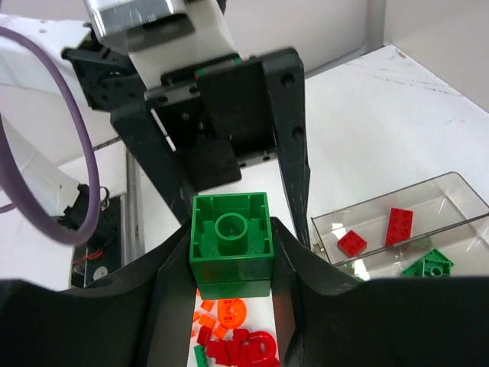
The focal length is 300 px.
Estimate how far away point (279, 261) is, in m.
0.097
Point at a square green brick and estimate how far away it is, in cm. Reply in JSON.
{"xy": [231, 245], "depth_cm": 11.9}
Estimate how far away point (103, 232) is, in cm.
58.6
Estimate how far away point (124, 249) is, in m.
0.585
